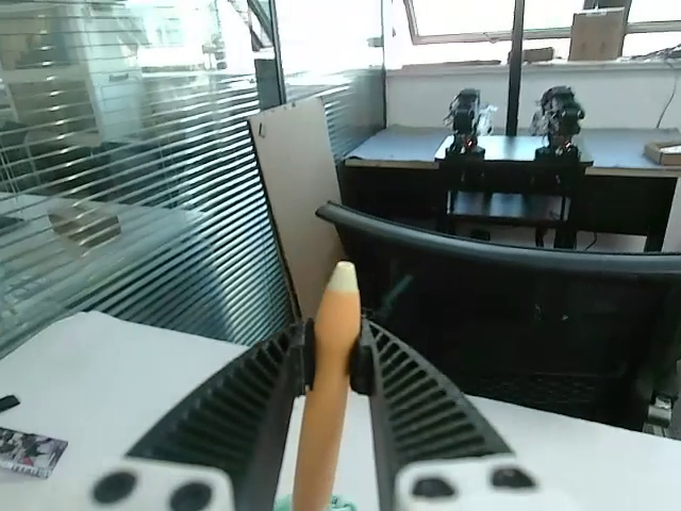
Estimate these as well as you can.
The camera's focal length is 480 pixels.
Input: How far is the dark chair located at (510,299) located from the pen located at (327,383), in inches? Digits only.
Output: 19
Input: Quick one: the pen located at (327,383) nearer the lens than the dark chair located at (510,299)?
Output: Yes.
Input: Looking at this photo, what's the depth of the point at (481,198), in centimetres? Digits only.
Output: 122
